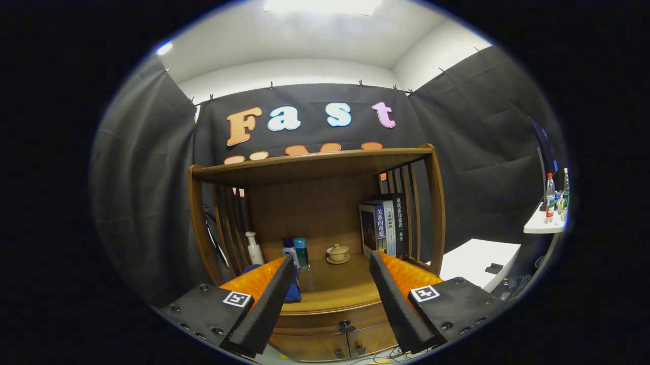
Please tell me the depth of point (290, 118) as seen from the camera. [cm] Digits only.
102.6
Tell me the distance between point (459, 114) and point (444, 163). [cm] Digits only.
52.6
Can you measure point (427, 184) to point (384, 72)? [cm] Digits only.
157.2
